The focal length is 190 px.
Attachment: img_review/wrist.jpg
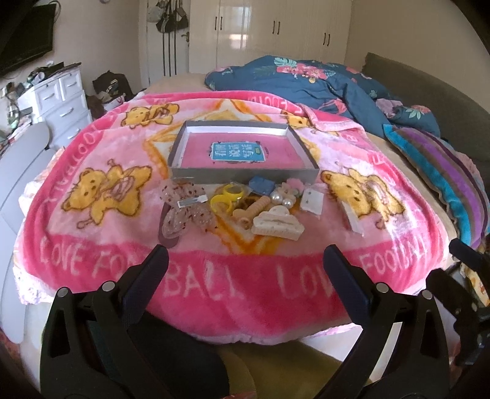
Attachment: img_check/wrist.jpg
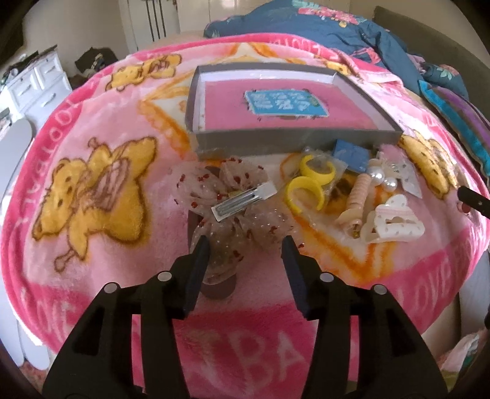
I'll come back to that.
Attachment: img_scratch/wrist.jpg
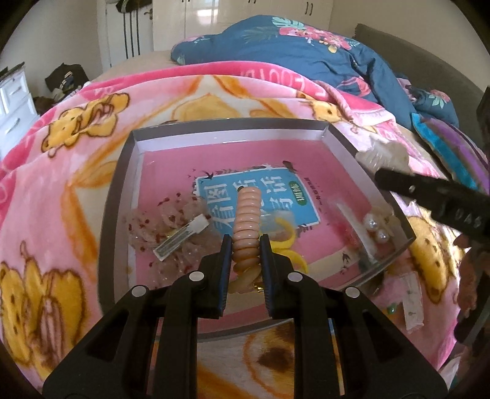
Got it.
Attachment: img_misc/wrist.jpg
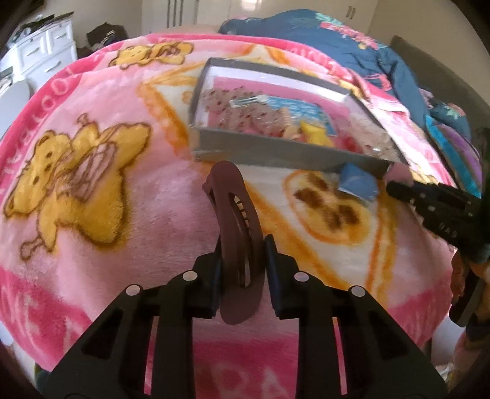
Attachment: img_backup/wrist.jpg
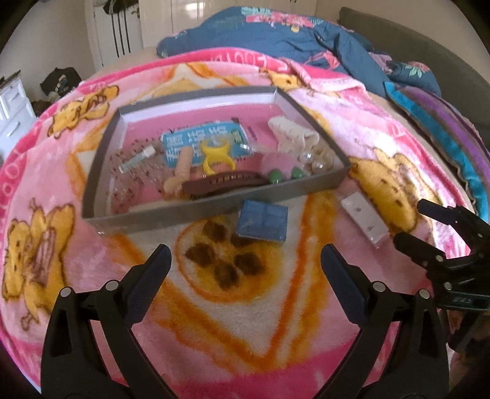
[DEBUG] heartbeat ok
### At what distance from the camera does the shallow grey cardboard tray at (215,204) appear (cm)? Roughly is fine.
17

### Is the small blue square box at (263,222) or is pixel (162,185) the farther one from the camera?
pixel (162,185)

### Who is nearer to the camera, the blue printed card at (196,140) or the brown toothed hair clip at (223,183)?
brown toothed hair clip

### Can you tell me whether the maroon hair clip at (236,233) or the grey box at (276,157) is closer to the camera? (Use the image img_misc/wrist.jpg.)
maroon hair clip

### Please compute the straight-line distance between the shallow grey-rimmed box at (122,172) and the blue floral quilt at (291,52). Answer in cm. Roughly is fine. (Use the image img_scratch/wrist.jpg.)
48

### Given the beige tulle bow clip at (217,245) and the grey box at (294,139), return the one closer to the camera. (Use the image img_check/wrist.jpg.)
beige tulle bow clip

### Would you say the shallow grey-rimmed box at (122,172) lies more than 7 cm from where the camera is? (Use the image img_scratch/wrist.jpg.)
Yes

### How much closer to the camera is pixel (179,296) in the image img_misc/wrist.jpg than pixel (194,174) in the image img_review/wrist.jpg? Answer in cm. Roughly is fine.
28

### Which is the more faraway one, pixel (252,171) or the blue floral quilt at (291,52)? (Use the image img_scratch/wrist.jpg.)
blue floral quilt at (291,52)

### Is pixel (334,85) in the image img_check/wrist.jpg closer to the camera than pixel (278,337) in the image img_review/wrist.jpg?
No

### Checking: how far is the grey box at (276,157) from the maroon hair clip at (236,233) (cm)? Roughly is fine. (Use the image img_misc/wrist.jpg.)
10

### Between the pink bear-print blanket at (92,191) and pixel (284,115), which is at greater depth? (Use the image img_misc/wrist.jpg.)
pixel (284,115)

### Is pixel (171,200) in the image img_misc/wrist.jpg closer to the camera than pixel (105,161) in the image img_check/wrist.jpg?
Yes

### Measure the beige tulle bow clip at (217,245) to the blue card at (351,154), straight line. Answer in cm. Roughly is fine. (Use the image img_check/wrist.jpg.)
17

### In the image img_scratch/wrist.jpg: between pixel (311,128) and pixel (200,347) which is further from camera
pixel (311,128)

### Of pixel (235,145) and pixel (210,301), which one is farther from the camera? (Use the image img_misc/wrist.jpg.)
pixel (235,145)

